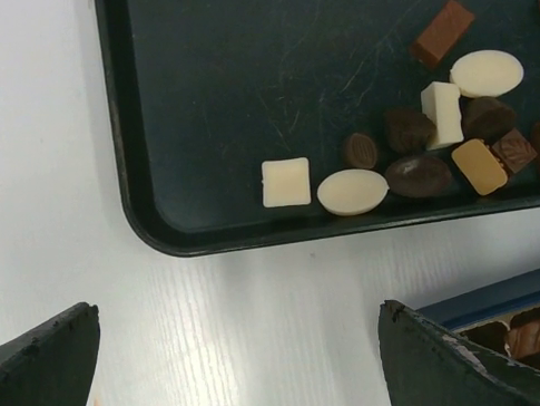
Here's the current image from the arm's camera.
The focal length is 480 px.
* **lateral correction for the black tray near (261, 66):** Right
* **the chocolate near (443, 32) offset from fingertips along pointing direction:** 194 millimeters
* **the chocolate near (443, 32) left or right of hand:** Right
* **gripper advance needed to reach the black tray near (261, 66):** 199 millimeters
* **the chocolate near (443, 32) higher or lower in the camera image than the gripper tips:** Higher
